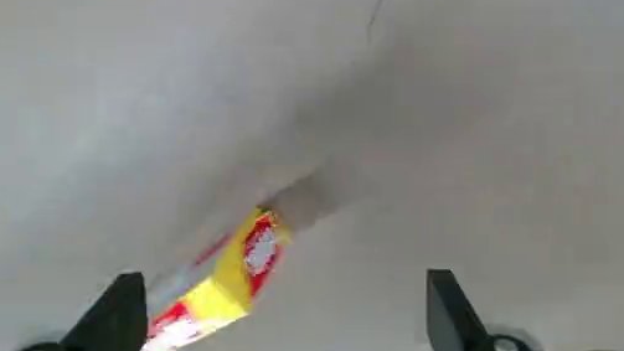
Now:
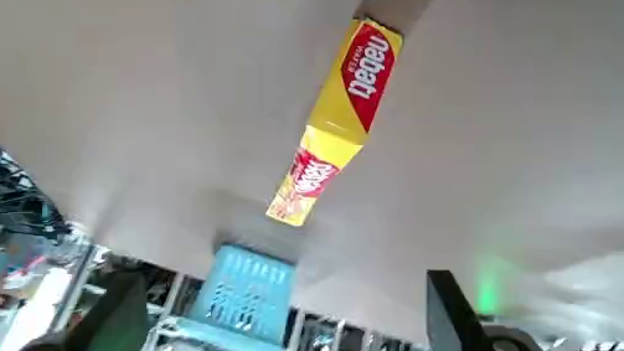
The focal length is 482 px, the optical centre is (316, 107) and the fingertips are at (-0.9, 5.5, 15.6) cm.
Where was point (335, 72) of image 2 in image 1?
[235, 244]
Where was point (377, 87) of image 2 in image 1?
[264, 269]
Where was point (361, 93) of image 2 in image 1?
[250, 270]
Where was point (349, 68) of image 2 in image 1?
[246, 245]
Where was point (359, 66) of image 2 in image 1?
[253, 247]
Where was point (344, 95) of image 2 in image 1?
[237, 264]
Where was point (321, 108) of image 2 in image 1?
[213, 269]
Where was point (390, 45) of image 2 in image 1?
[278, 240]
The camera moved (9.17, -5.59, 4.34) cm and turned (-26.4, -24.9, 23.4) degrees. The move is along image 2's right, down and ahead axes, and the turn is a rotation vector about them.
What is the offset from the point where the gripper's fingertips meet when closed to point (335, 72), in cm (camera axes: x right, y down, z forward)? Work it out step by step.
Same point in image 1: (235, 244)
Lens distortion: small
Corrected for the turn = (235, 244) rotated by (26.4, 24.9, -23.4) degrees = (462, -3)
Disparity in x = 462 - 335 = 127 px
Pixels from centre = 462 - 316 = 146 px
Depth = (focal length × move right - pixels from centre × move ahead) / disparity = (482 × 9.17 - 146 × 4.34) / 127 = (4419.94 - 633.64) / 127 = 3786.3 / 127 = 29.8 cm
Right of the camera = (x - centre x) × depth / focal length = (335 - 316) × 29.8 / 482 = 1.2 cm
Down from the camera = (y - centre y) × depth / focal length = (72 - 107) × 29.8 / 482 = -2.2 cm
Offset = (right, down, depth) - fingertips = (1.2, -2.2, 29.8) - (-0.9, 5.5, 15.6) = (2.1, -7.7, 14.2) cm
Between the fingers? no
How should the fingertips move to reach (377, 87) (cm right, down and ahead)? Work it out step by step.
Same point in image 1: (264, 269)
Lens distortion: small
Corrected for the turn = (264, 269) rotated by (26.4, 24.9, -23.4) degrees = (500, 9)
Disparity in x = 500 - 377 = 123 px
Pixels from centre = 500 - 316 = 184 px
Depth = (focal length × move right - pixels from centre × move ahead) / disparity = (482 × 9.17 - 184 × 4.34) / 123 = (4419.94 - 798.56) / 123 = 3621.38 / 123 = 29.4 cm
Right of the camera = (x - centre x) × depth / focal length = (377 - 316) × 29.4 / 482 = 3.7 cm
Down from the camera = (y - centre y) × depth / focal length = (87 - 107) × 29.4 / 482 = -1.2 cm
Offset = (right, down, depth) - fingertips = (3.7, -1.2, 29.4) - (-0.9, 5.5, 15.6) = (4.6, -6.7, 13.8) cm
Between the fingers? no
